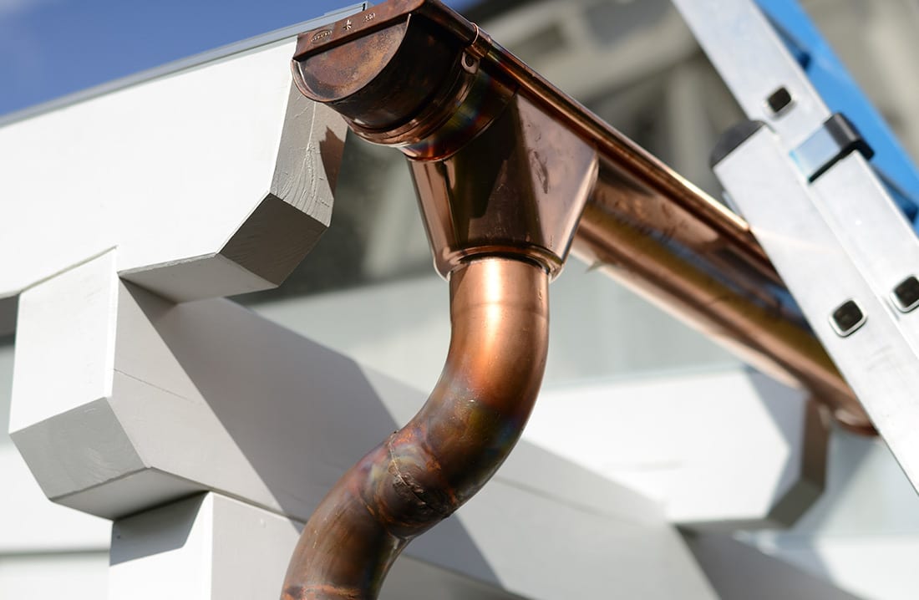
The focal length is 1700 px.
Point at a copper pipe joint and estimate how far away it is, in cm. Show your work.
Pixel: (434, 435)
Edges: (321, 598), (547, 276)
Apparent span = √((547 - 321)² + (598 - 276)²) = 393 px
Actual span ≈ 32.0 cm
Depth = focal length · actual span / apparent span = 1700 · 32.0 / 393 = 138.4 cm
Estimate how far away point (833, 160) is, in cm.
159.2
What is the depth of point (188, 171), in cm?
140.7
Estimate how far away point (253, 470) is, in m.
1.512
